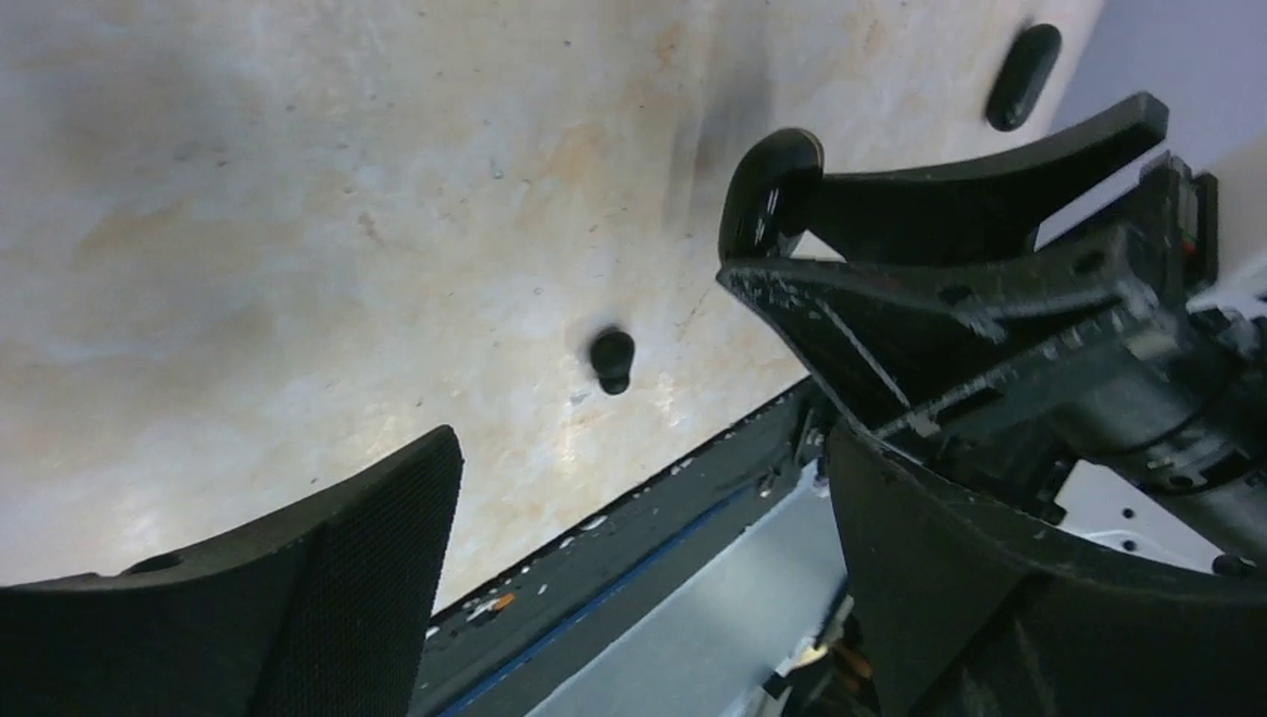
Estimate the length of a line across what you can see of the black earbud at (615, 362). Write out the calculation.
Real size ≈ 2.7 cm
Opposite edges: (603, 327), (625, 391)
Size in the image = √((625 − 603)² + (391 − 327)²) = 68 px
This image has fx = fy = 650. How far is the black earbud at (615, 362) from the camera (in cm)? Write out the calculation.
Depth = focal length × real size ÷ size in the image = 650 × 2.7 ÷ 68 = 25.8 cm
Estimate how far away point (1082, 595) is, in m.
0.06
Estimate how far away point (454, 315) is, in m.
0.20
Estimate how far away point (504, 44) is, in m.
0.17
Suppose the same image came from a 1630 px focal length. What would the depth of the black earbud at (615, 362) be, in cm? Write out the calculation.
Depth = focal length × real size ÷ size in the image = 1630 × 2.7 ÷ 68 = 64.7 cm
